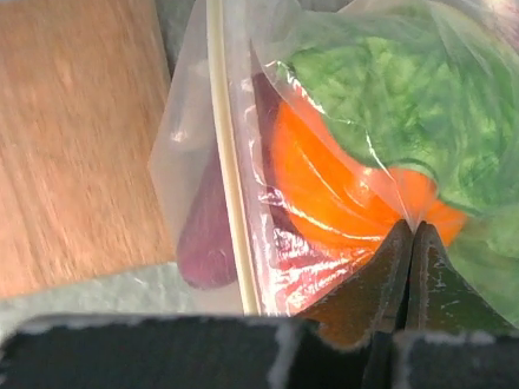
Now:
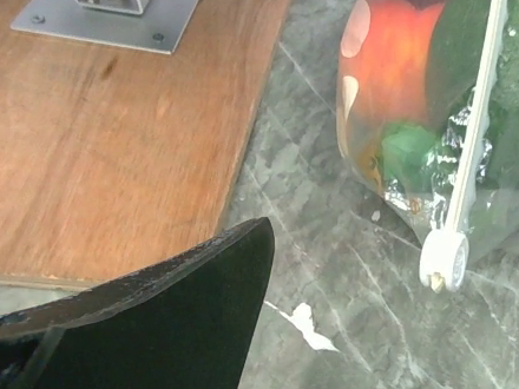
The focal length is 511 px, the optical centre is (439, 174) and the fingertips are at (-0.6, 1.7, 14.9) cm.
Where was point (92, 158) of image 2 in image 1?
[41, 159]
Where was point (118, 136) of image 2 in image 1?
[46, 126]
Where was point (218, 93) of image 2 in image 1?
[110, 32]
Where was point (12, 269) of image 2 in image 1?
[52, 282]
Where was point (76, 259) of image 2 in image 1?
[93, 259]
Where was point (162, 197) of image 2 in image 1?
[125, 178]
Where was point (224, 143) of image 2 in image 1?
[149, 97]
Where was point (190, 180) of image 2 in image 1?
[140, 153]
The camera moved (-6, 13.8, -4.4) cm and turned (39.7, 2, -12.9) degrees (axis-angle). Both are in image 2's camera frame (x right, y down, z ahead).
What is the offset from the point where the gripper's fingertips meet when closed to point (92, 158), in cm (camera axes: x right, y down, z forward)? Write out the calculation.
Same point in image 1: (41, 159)
Lens distortion: small
Corrected for the turn = (41, 159) rotated by (-39.7, -2, 12.9) degrees = (-96, 446)
Disparity in y = 446 - 158 = 288 px
Pixels from centre = 446 - 174 = 272 px
Depth = (focal length · move down - pixels from centre · move ahead) / disparity = (511 · 13.8 - 272 · (-4.4)) / 288 = (7051.8 - (-1196.8)) / 288 = 8248.6 / 288 = 28.6 cm
Right of the camera ≈ -19.7 cm
Down from the camera ≈ -0.9 cm
Offset = (right, down, depth) - fingertips = (-19.7, -0.9, 28.6) - (-0.6, 1.7, 14.9) = (-19.1, -2.6, 13.7) cm
Would the fingertips close on that exact spot? no
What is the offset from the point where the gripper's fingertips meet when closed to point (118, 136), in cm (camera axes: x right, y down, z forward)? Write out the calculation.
Same point in image 1: (46, 126)
Lens distortion: small
Corrected for the turn = (46, 126) rotated by (-39.7, -2, 12.9) degrees = (-58, 406)
Disparity in y = 406 - 136 = 270 px
Pixels from centre = 406 - 174 = 232 px
Depth = (focal length · move down - pixels from centre · move ahead) / disparity = (511 · 13.8 - 232 · (-4.4)) / 270 = (7051.8 - (-1020.8)) / 270 = 8072.6 / 270 = 29.9 cm
Right of the camera ≈ -19.0 cm
Down from the camera ≈ -2.2 cm
Offset = (right, down, depth) - fingertips = (-19.0, -2.2, 29.9) - (-0.6, 1.7, 14.9) = (-18.4, -3.9, 15.0) cm
Would the fingertips close on that exact spot? no
